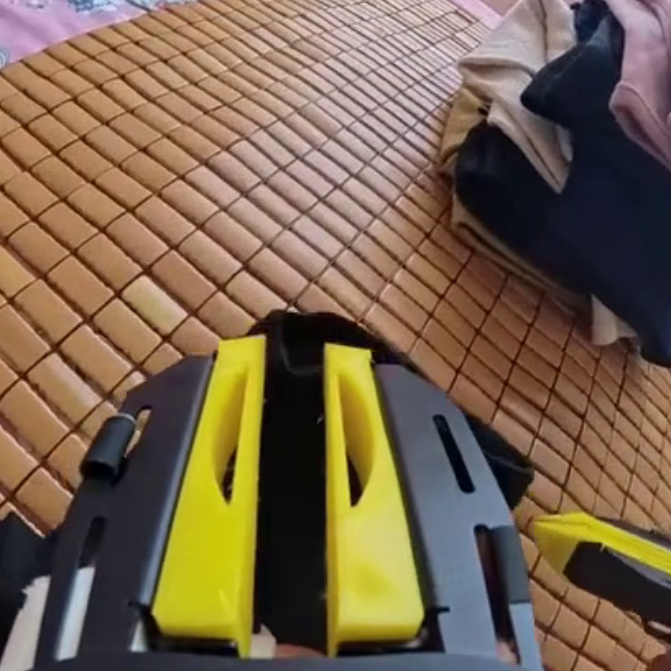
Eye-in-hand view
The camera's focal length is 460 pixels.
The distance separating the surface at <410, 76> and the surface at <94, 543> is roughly 52.3 cm.
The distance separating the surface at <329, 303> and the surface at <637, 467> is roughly 30.1 cm.
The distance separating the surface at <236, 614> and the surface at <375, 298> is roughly 25.6 cm.
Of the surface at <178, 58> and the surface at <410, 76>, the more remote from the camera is the surface at <410, 76>.
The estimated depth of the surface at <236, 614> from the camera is 5.9 cm.
